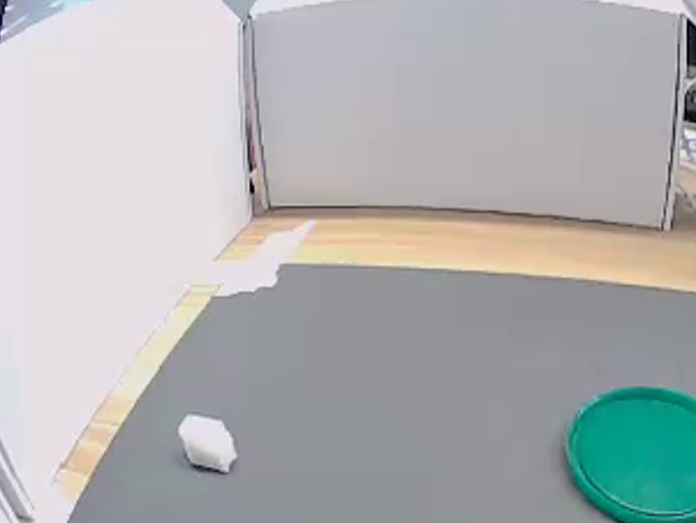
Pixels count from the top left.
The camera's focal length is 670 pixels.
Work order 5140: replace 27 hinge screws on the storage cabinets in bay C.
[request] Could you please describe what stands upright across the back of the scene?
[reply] A plain, light gray panel
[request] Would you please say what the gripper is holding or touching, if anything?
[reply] No gripper can be seen in the photo, and nothing appears to be held.
[request] Depth reading at the green lid at column 655, row 457? (Unit: mm)
[reply] 263 millimeters
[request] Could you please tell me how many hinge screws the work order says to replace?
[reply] 27 hinge screws
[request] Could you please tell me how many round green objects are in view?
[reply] There is one round green object in view.
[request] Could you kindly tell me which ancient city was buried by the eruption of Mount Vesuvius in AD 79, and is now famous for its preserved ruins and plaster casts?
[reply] Pompeii
